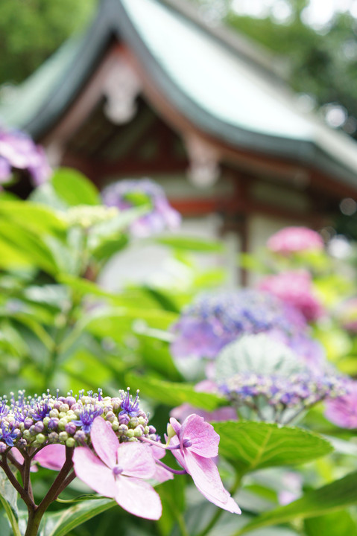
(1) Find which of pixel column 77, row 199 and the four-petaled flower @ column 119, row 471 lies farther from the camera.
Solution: pixel column 77, row 199
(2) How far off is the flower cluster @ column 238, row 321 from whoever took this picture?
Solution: ~664 millimeters
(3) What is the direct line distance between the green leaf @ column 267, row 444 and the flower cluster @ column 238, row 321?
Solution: ~158 millimeters
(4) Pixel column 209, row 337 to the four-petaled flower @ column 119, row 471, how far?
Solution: ~299 millimeters
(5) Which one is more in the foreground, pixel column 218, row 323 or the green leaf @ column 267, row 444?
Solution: the green leaf @ column 267, row 444
